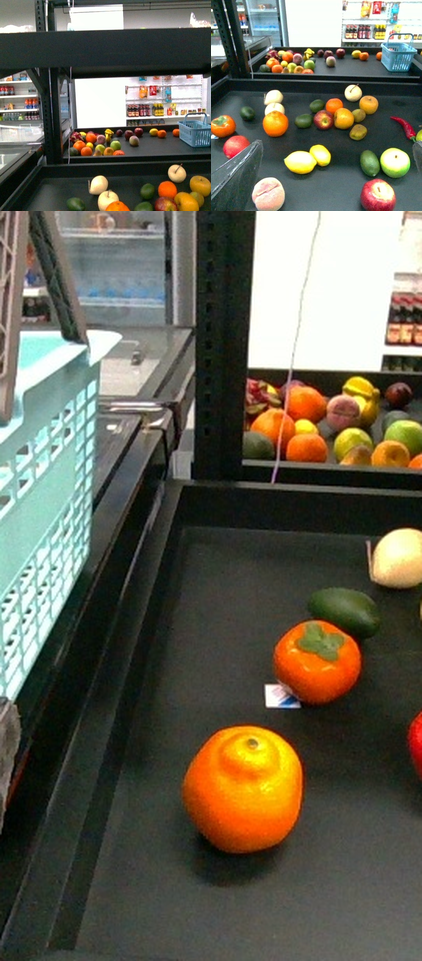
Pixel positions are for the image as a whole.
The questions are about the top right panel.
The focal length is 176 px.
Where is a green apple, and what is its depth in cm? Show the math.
Position in the image: (394, 162)
Opposite edges: (395, 147), (395, 178)
Size in pixels = 178 - 147 = 31 px
Physical size ≈ 8.9 cm
Distance = focal length · physical size / size in pixels = 176 · 8.9 / 31 = 50.5 cm
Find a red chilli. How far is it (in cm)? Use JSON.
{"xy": [408, 129], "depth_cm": 69.0}
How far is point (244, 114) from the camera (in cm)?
75.9
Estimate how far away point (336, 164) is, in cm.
56.9
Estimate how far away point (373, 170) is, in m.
0.507
